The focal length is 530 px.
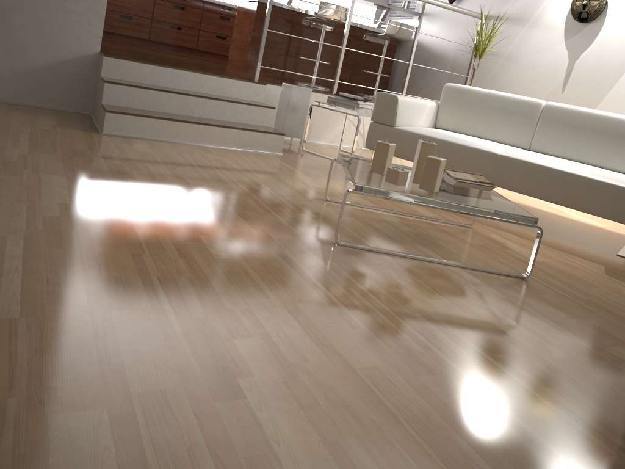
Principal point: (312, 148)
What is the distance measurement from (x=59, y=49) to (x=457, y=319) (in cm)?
326

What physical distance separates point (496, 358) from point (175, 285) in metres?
0.87

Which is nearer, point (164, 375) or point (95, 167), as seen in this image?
point (164, 375)

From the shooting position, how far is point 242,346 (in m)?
1.21

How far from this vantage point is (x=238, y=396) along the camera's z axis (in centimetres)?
103

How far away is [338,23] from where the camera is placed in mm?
5413

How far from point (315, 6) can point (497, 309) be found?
7222 millimetres

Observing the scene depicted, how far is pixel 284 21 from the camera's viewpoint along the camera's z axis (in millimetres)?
5746

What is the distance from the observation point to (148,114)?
11.1ft

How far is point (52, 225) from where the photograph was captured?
66.1 inches

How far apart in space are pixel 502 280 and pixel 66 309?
5.00 ft

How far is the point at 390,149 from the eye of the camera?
233 cm

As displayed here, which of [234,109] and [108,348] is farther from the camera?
[234,109]

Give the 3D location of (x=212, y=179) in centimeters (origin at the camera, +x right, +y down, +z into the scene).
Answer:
(-50, 15, 267)

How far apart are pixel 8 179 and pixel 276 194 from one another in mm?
1157

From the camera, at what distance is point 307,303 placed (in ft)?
4.89

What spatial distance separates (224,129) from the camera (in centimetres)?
357

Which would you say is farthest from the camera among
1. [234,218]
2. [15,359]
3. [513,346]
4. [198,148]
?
[198,148]

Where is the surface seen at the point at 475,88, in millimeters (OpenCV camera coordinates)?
(1179, -438, 3859)

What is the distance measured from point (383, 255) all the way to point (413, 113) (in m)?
1.78

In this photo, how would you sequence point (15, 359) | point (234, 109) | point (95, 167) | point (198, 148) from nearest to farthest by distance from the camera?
point (15, 359)
point (95, 167)
point (198, 148)
point (234, 109)

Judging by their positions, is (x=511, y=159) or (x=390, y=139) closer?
(x=511, y=159)

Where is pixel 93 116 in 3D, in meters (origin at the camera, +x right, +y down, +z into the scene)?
(-1.53, -0.23, 3.74)
